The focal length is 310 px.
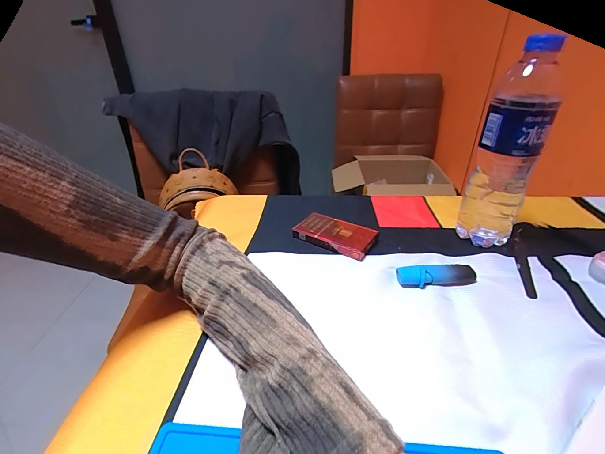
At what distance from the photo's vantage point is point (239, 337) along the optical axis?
0.243m

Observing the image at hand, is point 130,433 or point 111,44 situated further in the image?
point 111,44

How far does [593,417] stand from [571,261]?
0.218 meters

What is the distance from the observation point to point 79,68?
1.513 meters

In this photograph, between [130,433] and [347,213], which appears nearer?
[130,433]

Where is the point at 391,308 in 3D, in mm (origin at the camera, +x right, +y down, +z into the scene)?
(97, 88, 340)

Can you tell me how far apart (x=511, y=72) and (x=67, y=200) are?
419 millimetres

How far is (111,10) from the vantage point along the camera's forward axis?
1.377 meters

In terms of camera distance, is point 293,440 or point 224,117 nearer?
point 293,440

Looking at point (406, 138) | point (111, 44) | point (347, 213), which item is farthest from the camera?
point (111, 44)

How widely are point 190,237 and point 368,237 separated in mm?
215

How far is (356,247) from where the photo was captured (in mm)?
383

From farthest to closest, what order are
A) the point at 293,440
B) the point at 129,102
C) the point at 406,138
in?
the point at 406,138, the point at 129,102, the point at 293,440

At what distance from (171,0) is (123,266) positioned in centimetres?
145.2

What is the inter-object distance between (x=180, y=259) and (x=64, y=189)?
105 millimetres

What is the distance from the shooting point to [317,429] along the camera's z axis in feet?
0.583

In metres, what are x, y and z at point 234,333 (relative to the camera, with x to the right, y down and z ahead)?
(-0.053, 0.084, 0.247)

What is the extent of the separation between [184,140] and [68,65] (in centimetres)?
117.3

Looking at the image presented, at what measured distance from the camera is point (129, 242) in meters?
0.258

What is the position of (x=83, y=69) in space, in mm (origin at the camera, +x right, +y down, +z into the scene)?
(-1065, -767, 1520)

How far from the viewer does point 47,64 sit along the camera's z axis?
1493 millimetres

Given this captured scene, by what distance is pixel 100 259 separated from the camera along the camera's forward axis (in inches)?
9.80

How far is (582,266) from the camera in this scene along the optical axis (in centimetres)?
36.1
